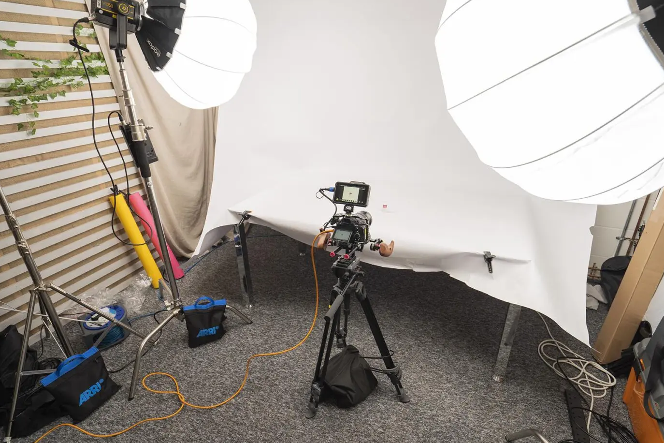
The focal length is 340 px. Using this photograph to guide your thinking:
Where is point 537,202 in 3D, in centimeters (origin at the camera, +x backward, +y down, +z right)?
(-201, -11, 125)

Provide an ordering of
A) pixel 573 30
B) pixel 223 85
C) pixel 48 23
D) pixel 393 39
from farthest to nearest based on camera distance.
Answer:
pixel 393 39 → pixel 48 23 → pixel 223 85 → pixel 573 30

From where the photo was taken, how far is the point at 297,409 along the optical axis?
1.55 m

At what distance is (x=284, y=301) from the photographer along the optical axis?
7.47 feet

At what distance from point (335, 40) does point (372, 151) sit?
84 cm

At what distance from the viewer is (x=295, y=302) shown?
226 centimetres

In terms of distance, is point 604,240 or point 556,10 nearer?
point 556,10

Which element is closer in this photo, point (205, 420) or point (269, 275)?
point (205, 420)

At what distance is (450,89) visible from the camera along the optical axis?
437mm

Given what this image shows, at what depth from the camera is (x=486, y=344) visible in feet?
6.17

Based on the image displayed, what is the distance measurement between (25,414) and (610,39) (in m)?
2.16

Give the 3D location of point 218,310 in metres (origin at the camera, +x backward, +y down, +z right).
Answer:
(-1.89, 0.49, -0.62)

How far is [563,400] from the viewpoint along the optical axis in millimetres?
1545

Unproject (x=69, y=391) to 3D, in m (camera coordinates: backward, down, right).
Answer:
(-1.48, 0.71, -1.10)

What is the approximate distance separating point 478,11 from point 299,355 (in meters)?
1.78

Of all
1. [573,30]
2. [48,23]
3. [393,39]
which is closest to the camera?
[573,30]

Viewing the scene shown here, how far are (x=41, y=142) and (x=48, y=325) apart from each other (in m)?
0.99

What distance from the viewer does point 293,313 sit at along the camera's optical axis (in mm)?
2168

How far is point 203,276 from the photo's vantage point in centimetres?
258

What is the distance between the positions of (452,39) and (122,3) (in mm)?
1367

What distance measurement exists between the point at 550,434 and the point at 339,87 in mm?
2345

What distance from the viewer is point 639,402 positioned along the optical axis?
136cm
